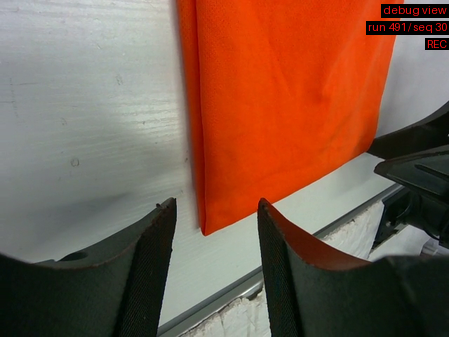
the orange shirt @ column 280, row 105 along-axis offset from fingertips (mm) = 90
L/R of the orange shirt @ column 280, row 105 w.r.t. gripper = right
